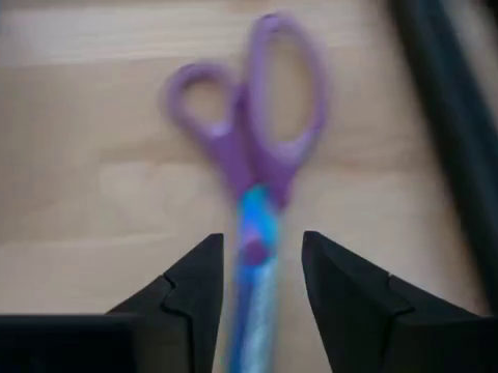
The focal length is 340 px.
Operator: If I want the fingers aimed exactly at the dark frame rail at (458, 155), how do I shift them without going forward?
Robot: 91mm right, 17mm up
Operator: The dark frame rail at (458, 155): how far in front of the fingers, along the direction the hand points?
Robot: around 49mm
